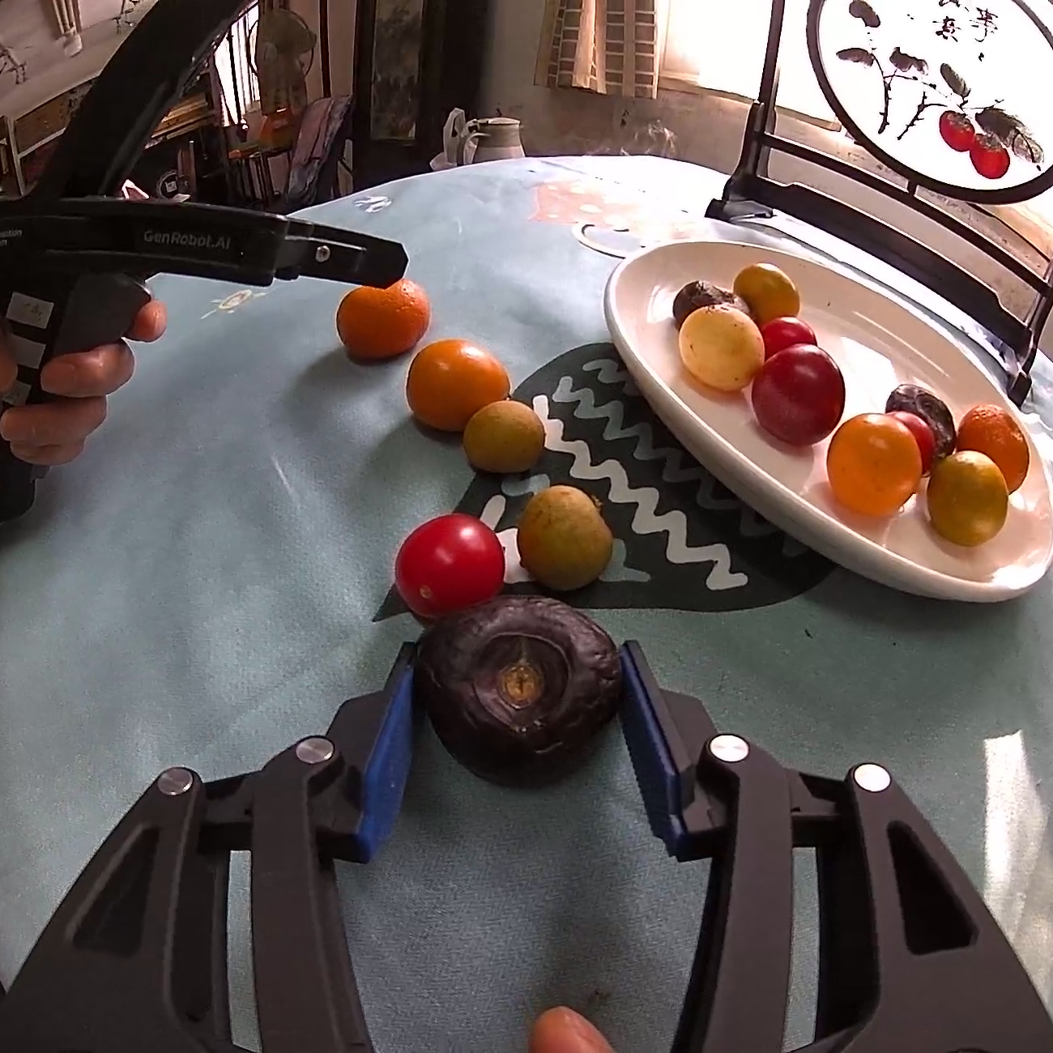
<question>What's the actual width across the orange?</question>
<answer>3.6 cm</answer>
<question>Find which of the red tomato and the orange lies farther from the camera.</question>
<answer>the orange</answer>
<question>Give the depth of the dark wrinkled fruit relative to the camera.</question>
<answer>10.3 cm</answer>
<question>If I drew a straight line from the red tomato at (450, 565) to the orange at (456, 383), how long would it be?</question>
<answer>7.6 cm</answer>
